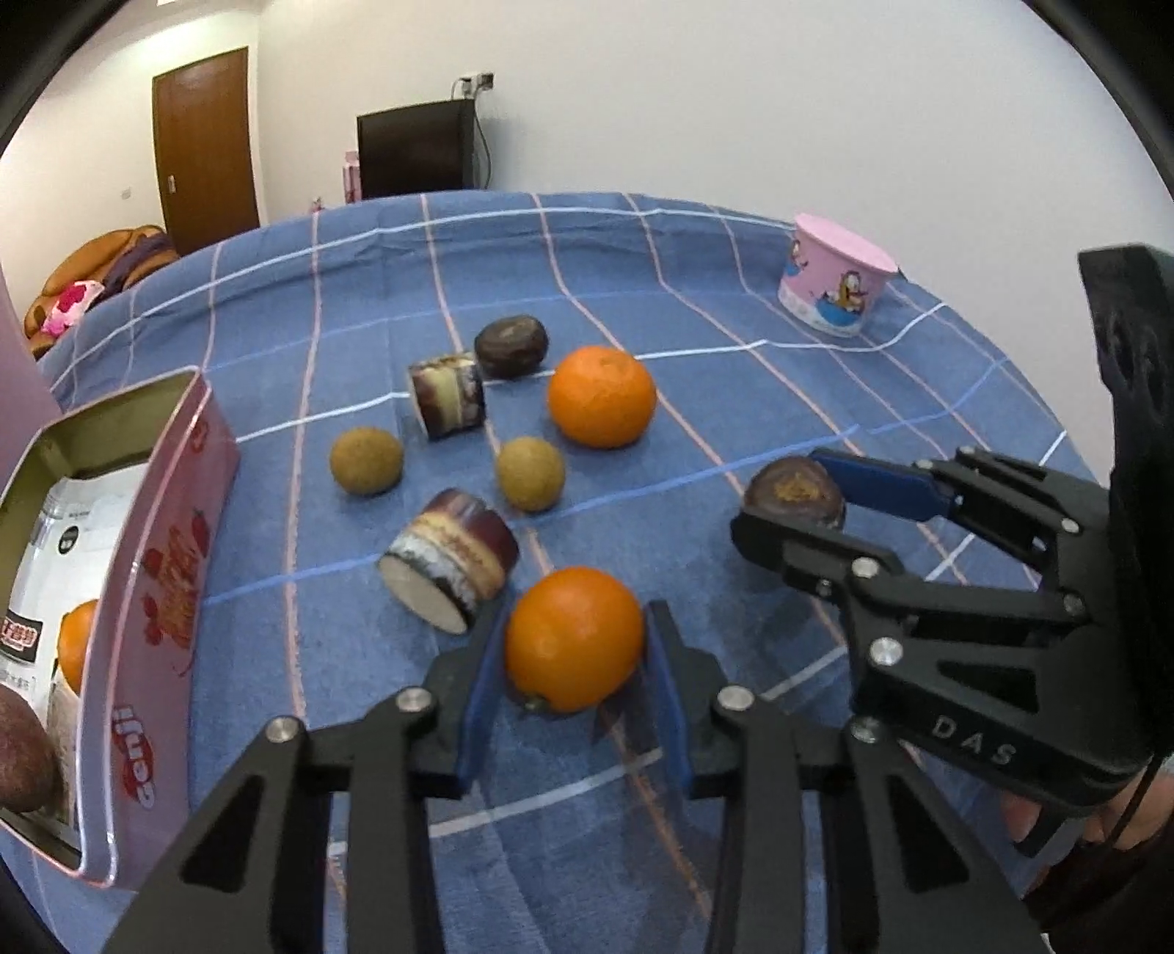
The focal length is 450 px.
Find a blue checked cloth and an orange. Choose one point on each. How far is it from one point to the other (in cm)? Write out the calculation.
Blue checked cloth: at (572, 849), depth ≈ 9.0 cm
Orange: at (601, 395), depth ≈ 17.2 cm
Offset across the image ≈ 13.2 cm
Depth offset = 17.2 − 9.0 = 8.2 cm
Straight-line distance = √(offset across the image² + depth offset²) = √(13.2² + 8.2²) = 15.5 cm
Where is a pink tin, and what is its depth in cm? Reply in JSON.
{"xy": [837, 273], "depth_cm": 28.3}
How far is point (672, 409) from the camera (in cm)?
21.6
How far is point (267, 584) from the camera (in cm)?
13.1
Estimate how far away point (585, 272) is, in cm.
31.5
